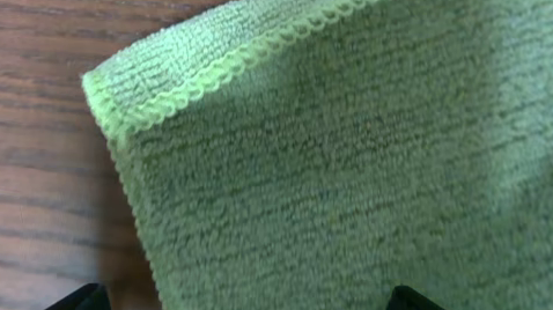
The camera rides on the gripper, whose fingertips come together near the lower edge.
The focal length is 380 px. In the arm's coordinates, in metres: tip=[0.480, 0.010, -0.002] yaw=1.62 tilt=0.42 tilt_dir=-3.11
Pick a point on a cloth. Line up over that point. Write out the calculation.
Cloth: pixel (355, 125)
Spot straight below the gripper: (240, 306)
Gap right in the picture ≈ 0.027 m
Gap up in the picture ≈ 0.046 m
Picture right, in the arm's axes = (cos(yaw), sin(yaw)) = (cos(1.62), sin(1.62)) = (-0.049, 0.999)
Picture up, in the arm's axes = (-sin(yaw), cos(yaw)) = (-0.999, -0.049)
Move = gap right × picture right + gap up × picture up = 0.027 × (-0.049, 0.999) + 0.046 × (-0.999, -0.049) = (-0.047, 0.025) m
Goal = tip + move = (0.480, 0.010) + (-0.047, 0.025) = (0.433, 0.035) m
Length of the move = √((-0.047)² + 0.025²) = 0.053 m
Already lined up (within 0.02 m)? 0.053 ≥ 0.02, so no
